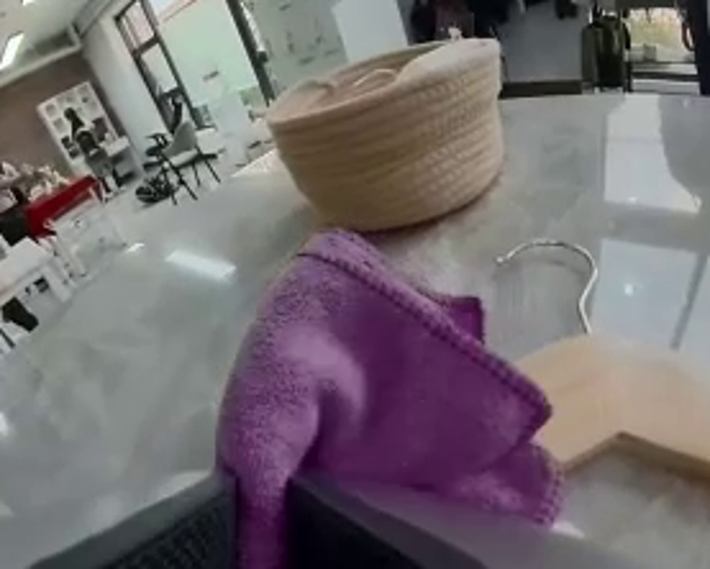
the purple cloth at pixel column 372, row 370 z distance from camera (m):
0.11
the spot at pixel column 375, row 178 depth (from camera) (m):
0.24
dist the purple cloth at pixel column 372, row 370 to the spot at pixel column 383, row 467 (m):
0.03
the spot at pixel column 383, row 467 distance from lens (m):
0.10
